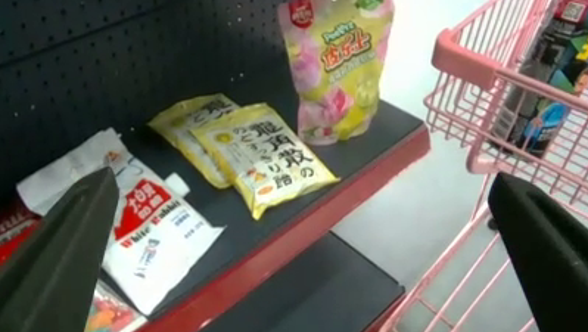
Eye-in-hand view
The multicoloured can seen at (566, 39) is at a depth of 472 mm.
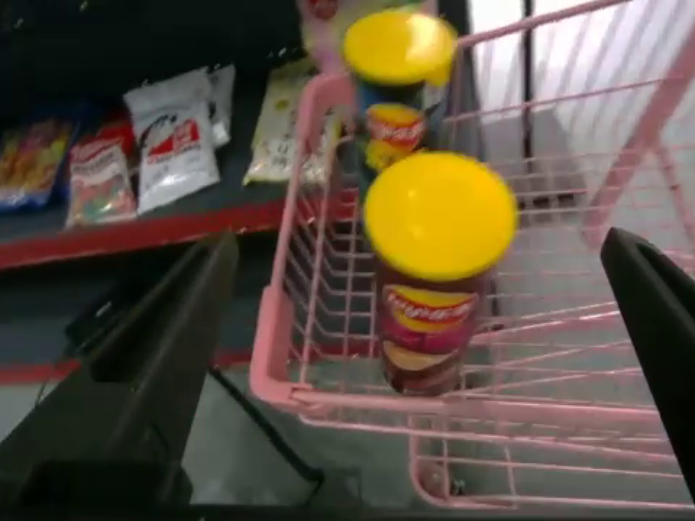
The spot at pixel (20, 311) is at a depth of 1258 mm.
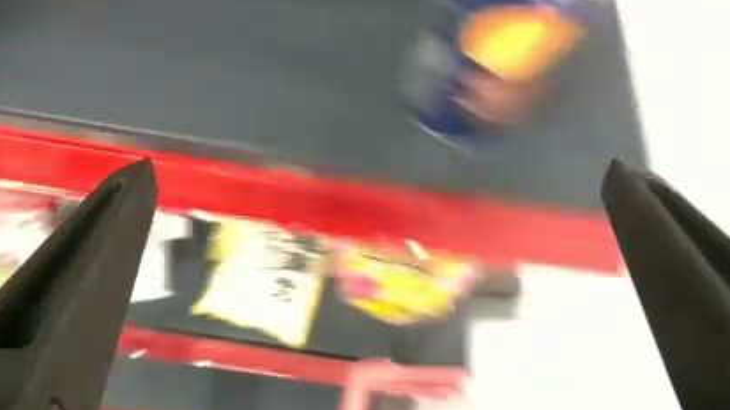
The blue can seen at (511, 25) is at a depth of 264 mm.
